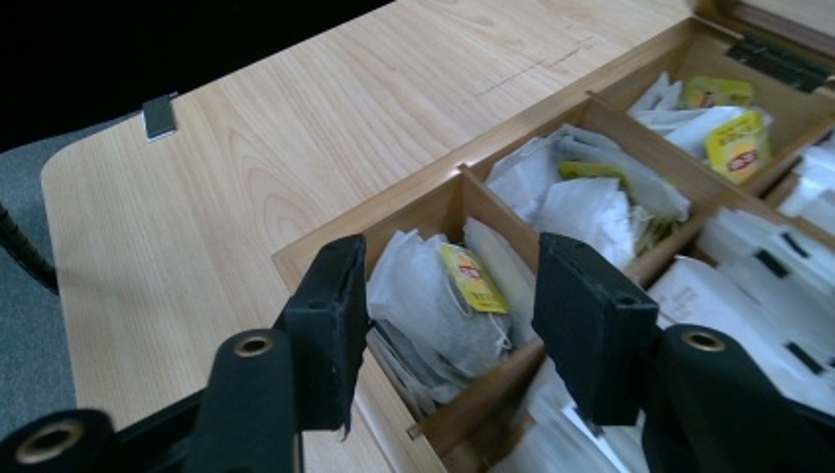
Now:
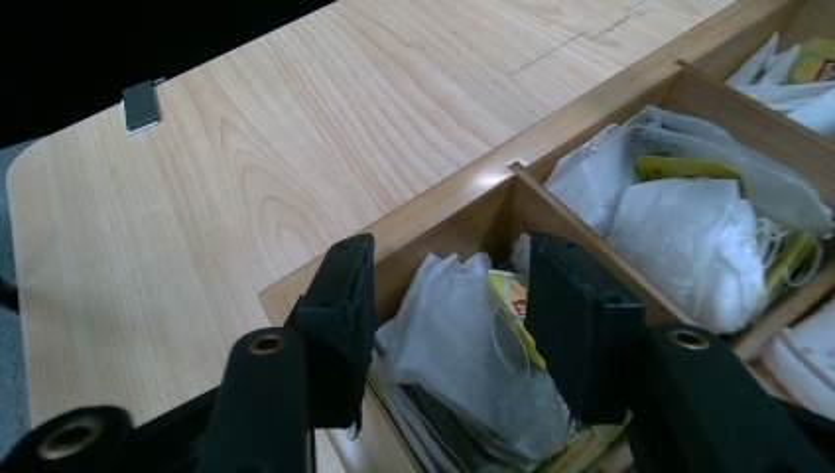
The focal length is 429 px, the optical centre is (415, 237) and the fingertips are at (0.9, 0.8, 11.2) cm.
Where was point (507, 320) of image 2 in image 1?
[453, 278]
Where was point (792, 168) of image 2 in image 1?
[655, 170]
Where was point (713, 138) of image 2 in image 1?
[607, 149]
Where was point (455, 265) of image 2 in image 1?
[416, 238]
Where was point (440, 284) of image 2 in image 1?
[404, 251]
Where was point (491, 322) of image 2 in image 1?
[442, 280]
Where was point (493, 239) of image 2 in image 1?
[450, 223]
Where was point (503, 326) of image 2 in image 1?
[451, 283]
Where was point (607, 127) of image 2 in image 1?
[532, 139]
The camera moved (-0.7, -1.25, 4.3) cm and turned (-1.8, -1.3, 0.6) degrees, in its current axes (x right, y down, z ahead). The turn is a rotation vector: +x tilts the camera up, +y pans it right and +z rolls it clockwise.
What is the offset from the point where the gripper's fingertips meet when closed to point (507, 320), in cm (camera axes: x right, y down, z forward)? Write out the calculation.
Same point in image 1: (453, 278)
Lens distortion: small
Corrected for the turn = (453, 278) rotated by (1.8, 1.3, -0.6) degrees = (463, 264)
Shift in y = 264 - 320 = -56 px
Pixels from centre = 264 - 237 = 27 px
Depth = (focal length · move down - pixels from centre · move ahead) / shift = (429 · (-1.25) - 27 · 4.3) / (-56) = (-536.25 - 116.1) / (-56) = -652.35 / (-56) = 11.6 cm
Right of the camera = (x - centre x) · depth / focal length = (507 - 415) · 11.6 / 429 = 2.5 cm
Down from the camera = (y - centre y) · depth / focal length = (320 - 237) · 11.6 / 429 = 2.2 cm
From the fingertips = (right, down, depth) - fingertips = (2.5, 2.2, 11.6) - (0.9, 0.8, 11.2) = (1.6, 1.4, 0.4) cm
Would the fingertips close on that exact spot? maybe
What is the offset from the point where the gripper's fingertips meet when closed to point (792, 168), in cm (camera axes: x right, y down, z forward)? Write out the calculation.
Same point in image 1: (655, 170)
Lens distortion: small
Corrected for the turn = (655, 170) rotated by (1.8, 1.3, -0.6) degrees = (669, 153)
Shift in x = 669 - 792 = -123 px
Pixels from centre = 669 - 415 = 254 px
Depth = (focal length · move right - pixels from centre · move ahead) / shift = (429 · (-0.7) - 254 · 4.3) / (-123) = (-300.3 - 1092.2) / (-123) = -1392.5 / (-123) = 11.3 cm
Right of the camera = (x - centre x) · depth / focal length = (792 - 415) · 11.3 / 429 = 9.9 cm
Down from the camera = (y - centre y) · depth / focal length = (168 - 237) · 11.3 / 429 = -1.8 cm
From the fingertips = (right, down, depth) - fingertips = (9.9, -1.8, 11.3) - (0.9, 0.8, 11.2) = (9.0, -2.6, 0.1) cm
Would the fingertips close on that exact spot? no
